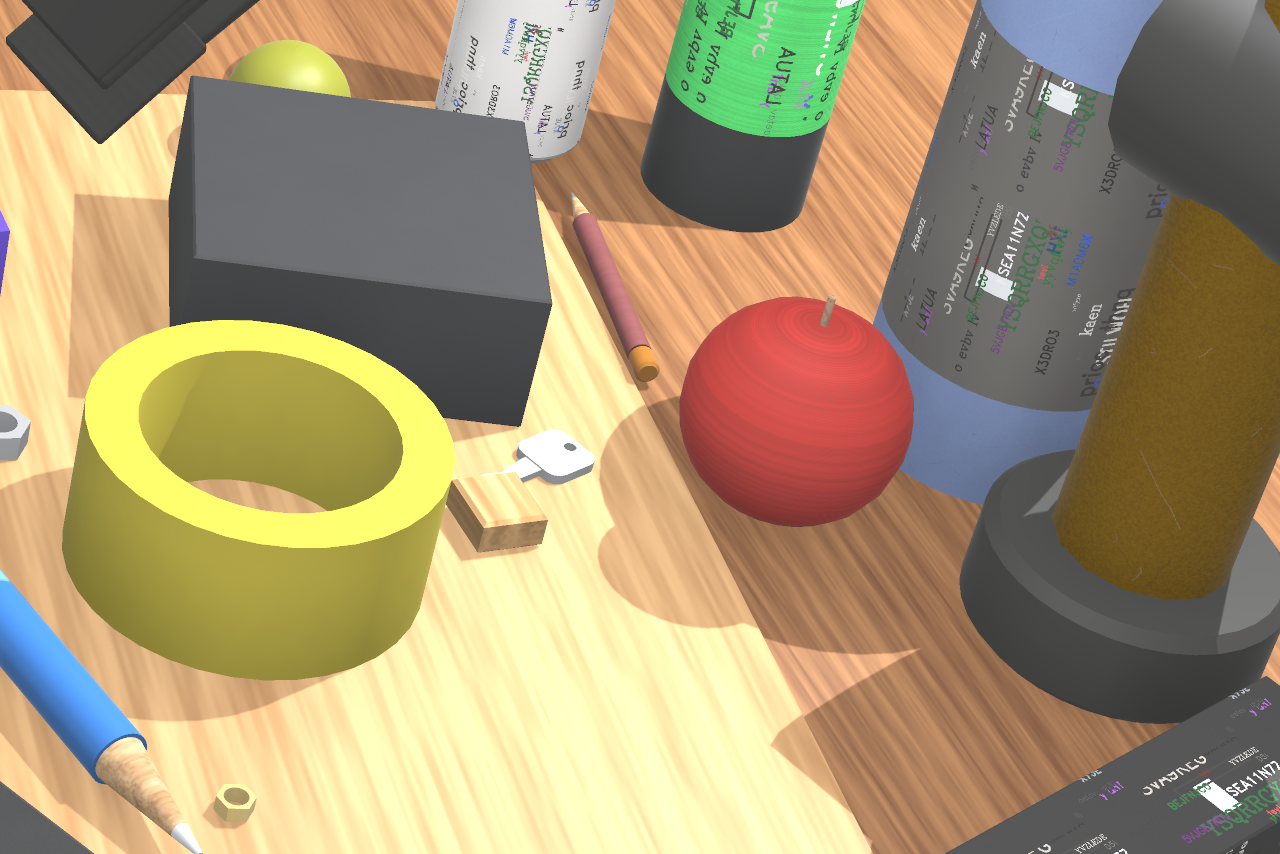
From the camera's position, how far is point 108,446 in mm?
998

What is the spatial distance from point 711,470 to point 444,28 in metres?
0.297

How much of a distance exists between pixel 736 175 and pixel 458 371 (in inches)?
6.81

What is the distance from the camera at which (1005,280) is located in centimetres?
111.5

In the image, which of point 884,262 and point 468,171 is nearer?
point 468,171

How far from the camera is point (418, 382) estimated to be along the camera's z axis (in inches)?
44.03

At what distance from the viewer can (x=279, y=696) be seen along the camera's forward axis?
1.004 meters

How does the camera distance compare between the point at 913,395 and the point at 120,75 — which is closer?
the point at 120,75

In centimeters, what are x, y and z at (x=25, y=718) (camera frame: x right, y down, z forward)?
(-16.6, 7.9, 97.3)

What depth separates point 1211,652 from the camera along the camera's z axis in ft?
3.512

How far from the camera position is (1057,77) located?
1.076 metres

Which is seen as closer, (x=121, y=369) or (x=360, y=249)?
(x=121, y=369)

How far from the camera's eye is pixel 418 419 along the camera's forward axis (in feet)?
3.418

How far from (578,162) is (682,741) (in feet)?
1.015

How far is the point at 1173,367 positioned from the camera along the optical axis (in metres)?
1.039

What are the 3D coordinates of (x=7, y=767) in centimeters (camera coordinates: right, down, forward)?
(-16.8, 9.0, 95.6)

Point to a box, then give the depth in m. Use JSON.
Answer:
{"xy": [366, 235], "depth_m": 1.112}

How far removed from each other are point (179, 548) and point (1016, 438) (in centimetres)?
29.5
